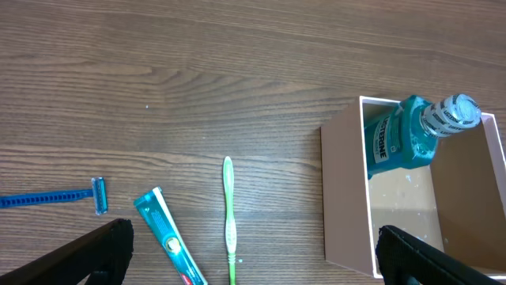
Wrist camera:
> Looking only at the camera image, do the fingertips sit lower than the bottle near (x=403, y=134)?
Yes.
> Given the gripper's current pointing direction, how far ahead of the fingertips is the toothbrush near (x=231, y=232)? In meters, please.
0.160 m.
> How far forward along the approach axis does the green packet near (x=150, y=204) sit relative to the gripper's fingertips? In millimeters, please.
168 mm.
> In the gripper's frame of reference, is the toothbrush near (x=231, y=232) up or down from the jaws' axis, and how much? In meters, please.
0.160 m down.
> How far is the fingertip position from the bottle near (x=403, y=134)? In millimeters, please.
224 mm.
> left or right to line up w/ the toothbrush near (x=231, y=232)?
Left.
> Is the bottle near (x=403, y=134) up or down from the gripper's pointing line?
Down.
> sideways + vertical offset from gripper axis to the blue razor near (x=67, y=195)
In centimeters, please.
21.3 cm left, 10.9 cm down.
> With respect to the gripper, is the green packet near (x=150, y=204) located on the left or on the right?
Left.
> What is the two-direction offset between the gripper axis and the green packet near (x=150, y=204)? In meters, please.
0.121 m left, 0.126 m down.
